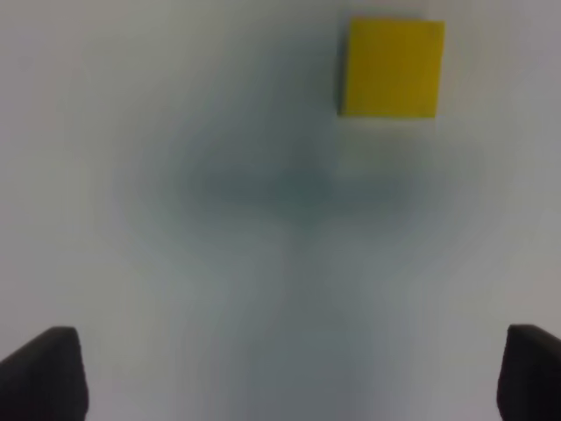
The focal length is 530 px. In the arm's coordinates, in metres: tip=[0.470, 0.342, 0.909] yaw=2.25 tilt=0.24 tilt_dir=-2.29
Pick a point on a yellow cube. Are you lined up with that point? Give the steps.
Yellow cube: at (394, 56)
Where the gripper would land: (302, 216)
Error right in the image ≈ 0.042 m
Error up in the image ≈ 0.079 m
Image right, in the arm's axes = (cos(yaw), sin(yaw)) = (cos(2.25), sin(2.25)) = (-0.628, 0.778)
Image up, in the arm's axes = (-sin(yaw), cos(yaw)) = (-0.778, -0.628)
Move = error right × image right + error up × image up = 0.042 × (-0.628, 0.778) + 0.079 × (-0.778, -0.628) = (-0.088, -0.017) m
Target = tip + move = (0.470, 0.342) + (-0.088, -0.017) = (0.382, 0.325) m
Length of the move = √((-0.088)² + (-0.017)²) = 0.090 m
Lined up (within 0.02 m)? 0.090 ≥ 0.02, so no
